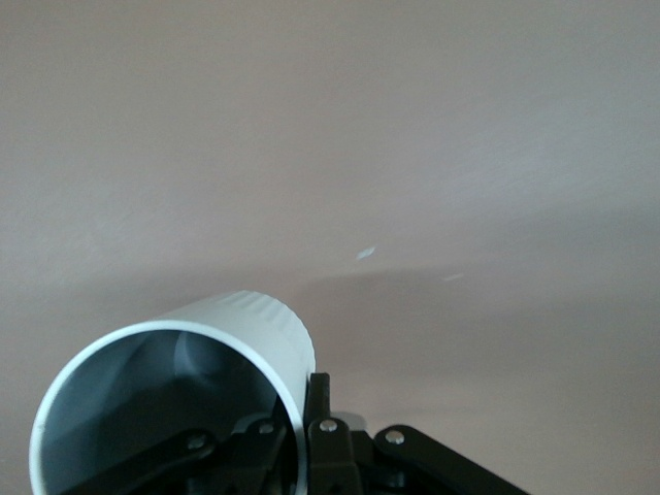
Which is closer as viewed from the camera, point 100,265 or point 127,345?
point 127,345

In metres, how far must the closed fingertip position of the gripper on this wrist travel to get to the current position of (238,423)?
0.057

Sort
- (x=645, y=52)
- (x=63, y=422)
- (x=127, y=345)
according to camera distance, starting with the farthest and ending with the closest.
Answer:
1. (x=645, y=52)
2. (x=127, y=345)
3. (x=63, y=422)

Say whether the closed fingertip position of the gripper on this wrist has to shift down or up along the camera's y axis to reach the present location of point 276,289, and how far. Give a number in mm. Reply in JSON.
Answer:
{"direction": "up", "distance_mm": 30}

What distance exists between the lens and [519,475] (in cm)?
29.0

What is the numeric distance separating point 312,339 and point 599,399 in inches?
8.30

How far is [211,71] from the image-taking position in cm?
28.7

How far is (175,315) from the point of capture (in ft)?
0.476

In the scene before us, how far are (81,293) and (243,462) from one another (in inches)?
10.52

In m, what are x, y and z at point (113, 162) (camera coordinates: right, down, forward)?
(-0.163, -0.065, 0.295)

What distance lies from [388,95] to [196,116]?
13.9cm

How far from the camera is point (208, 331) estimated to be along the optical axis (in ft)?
0.415

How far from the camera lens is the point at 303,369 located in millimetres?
163

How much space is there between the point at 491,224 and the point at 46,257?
0.332 m

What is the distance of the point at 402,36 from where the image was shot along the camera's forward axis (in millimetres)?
279

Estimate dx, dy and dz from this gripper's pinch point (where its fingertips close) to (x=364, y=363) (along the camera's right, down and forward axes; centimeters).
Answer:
(3.4, 2.4, 12.9)

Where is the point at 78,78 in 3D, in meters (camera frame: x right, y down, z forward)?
(-0.188, -0.126, 0.293)

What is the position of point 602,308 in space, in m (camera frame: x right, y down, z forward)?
(0.192, 0.042, 0.281)

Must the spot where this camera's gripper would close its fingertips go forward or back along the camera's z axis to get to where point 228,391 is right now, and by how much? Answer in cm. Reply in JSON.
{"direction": "forward", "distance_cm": 5.0}

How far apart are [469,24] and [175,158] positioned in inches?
9.05

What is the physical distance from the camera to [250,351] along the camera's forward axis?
4.94 inches

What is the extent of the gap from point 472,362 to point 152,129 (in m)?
0.290

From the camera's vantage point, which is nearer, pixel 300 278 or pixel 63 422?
pixel 63 422

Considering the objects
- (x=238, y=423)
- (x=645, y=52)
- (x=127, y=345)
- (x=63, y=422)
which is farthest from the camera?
(x=645, y=52)

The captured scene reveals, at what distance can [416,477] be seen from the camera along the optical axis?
9.6 centimetres

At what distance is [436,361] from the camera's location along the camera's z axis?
0.289 m

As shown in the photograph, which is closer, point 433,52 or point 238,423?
point 238,423
